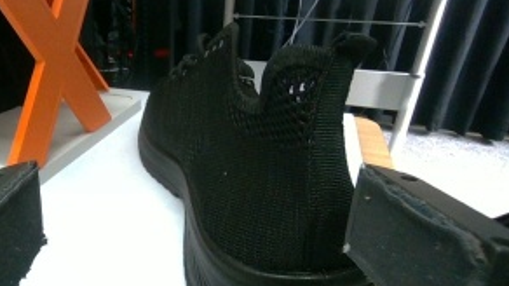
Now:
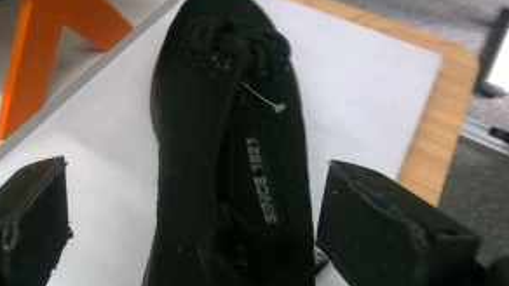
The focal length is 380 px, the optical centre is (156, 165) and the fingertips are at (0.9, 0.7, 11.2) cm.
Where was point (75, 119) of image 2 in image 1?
[74, 178]
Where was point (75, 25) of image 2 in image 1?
[71, 100]
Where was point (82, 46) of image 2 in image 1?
[72, 129]
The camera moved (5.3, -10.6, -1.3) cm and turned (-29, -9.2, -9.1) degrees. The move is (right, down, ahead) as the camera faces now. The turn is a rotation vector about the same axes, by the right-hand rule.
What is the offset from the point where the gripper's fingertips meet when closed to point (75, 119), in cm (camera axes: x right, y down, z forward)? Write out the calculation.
In image 1: (74, 178)
Lens distortion: small
Without the rotation = (74, 178) rotated by (29, 9.2, 9.1) degrees = (147, -37)
Parallax in y = -37 − 119 = -156 px
Pixels from centre = -37 − 165 = -202 px
Depth = (focal length × move down − pixels from centre × move ahead) / parallax = (380 × (-10.6) − (-202) × (-1.3)) / (-156) = (-4028 − 262.6) / (-156) = -4290.6 / (-156) = 27.5 cm
Right of the camera = (x − centre x) × depth / focal length = (75 − 156) × 27.5 / 380 = -5.9 cm
Down from the camera = (y − centre y) × depth / focal length = (119 − 165) × 27.5 / 380 = -3.3 cm
Offset = (right, down, depth) − fingertips = (-5.9, -3.3, 27.5) − (0.9, 0.7, 11.2) = (-6.8, -4.0, 16.3) cm
Between the fingers? no
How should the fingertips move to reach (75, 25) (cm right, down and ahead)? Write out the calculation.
In image 1: (71, 100)
Lens distortion: small
Without the rotation = (71, 100) rotated by (29, 9.2, 9.1) degrees = (152, -146)
Parallax in y = -146 − 25 = -171 px
Pixels from centre = -146 − 165 = -311 px
Depth = (focal length × move down − pixels from centre × move ahead) / parallax = (380 × (-10.6) − (-311) × (-1.3)) / (-171) = (-4028 − 404.3) / (-171) = -4432.3 / (-171) = 25.9 cm
Right of the camera = (x − centre x) × depth / focal length = (75 − 156) × 25.9 / 380 = -5.5 cm
Down from the camera = (y − centre y) × depth / focal length = (25 − 165) × 25.9 / 380 = -9.5 cm
Offset = (right, down, depth) − fingertips = (-5.5, -9.5, 25.9) − (0.9, 0.7, 11.2) = (-6.4, -10.2, 14.7) cm
Between the fingers? no
